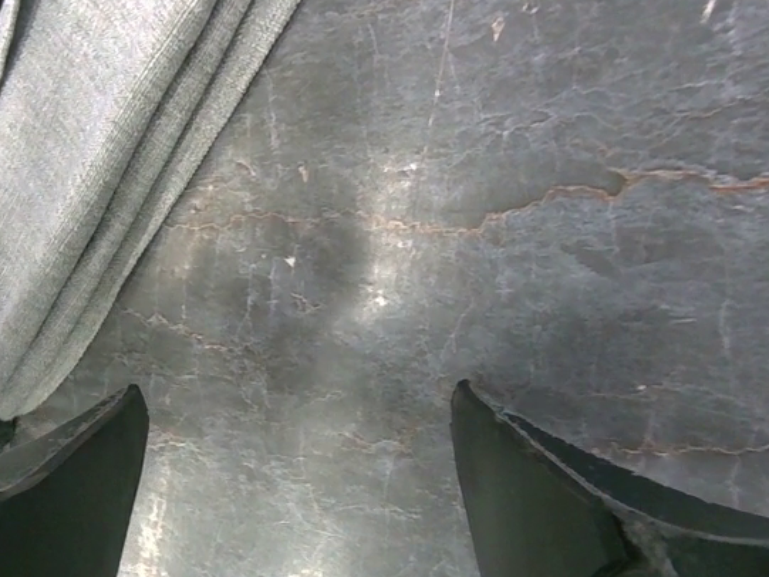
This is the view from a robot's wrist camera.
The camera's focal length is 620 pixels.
the cloth located at [24, 108] forward separation from the jaw tips along the gripper's pointing direction: 11.4 cm
the cloth located at [24, 108] left/right of gripper: left
